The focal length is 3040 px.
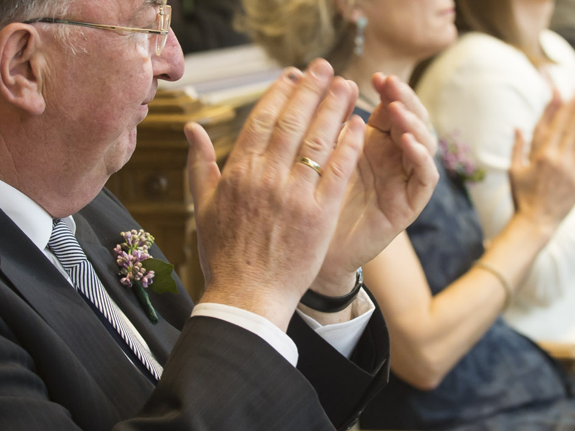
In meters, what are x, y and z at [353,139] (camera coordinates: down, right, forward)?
(-0.07, 0.06, 2.64)

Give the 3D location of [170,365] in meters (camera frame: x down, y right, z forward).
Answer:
(0.12, -0.10, 2.47)

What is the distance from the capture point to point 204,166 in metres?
2.92

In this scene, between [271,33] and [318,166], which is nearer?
[318,166]

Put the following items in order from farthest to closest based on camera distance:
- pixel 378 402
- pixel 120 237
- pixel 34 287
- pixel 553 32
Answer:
pixel 553 32, pixel 378 402, pixel 120 237, pixel 34 287

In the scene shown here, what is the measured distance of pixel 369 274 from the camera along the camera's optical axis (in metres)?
4.12

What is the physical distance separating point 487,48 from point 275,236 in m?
2.85

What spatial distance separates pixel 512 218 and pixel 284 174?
198cm

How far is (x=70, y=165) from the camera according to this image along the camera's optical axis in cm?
267

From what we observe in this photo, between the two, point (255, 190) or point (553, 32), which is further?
point (553, 32)

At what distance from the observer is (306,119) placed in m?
2.65

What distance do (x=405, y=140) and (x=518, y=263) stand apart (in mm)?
1415

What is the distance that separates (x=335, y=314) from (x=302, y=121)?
425mm

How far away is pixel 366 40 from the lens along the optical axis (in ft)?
16.1

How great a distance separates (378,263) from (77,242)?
1.29 m

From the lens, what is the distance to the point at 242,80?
16.4 ft

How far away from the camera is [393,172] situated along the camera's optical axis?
3.12 meters

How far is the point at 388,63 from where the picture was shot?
493 cm

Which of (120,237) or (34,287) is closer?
(34,287)

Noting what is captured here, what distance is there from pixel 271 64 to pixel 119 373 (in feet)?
8.91

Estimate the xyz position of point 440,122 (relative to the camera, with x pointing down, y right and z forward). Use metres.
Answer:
(-0.16, 0.26, 5.25)

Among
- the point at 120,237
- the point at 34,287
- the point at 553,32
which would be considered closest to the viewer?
the point at 34,287

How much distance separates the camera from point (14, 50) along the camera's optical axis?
8.45 ft
